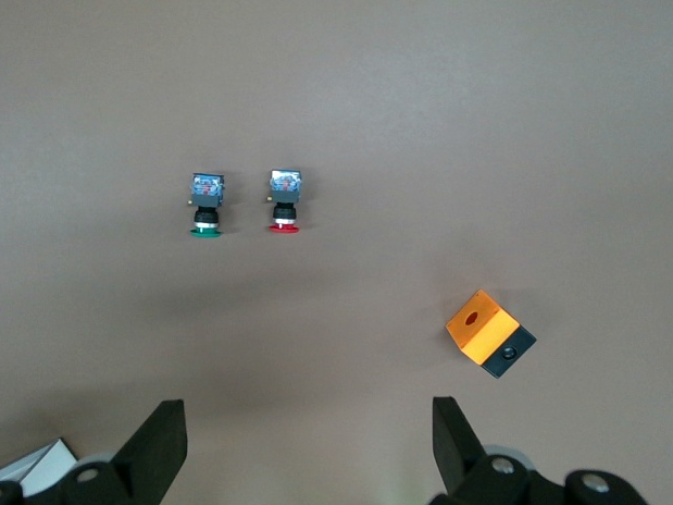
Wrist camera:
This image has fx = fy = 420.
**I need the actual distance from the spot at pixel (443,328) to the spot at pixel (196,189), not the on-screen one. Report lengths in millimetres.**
~376 millimeters

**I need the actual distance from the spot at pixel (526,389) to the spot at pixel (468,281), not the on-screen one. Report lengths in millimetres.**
~197 millimeters

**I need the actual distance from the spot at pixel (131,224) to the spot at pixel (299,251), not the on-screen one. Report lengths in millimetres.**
~222 millimeters

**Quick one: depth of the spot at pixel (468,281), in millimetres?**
~573 millimeters

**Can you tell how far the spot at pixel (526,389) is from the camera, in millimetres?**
~617 millimeters

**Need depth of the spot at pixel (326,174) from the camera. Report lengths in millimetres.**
~535 millimeters

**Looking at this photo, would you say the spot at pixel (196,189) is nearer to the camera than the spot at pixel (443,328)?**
yep

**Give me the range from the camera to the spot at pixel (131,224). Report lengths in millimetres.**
~546 millimeters

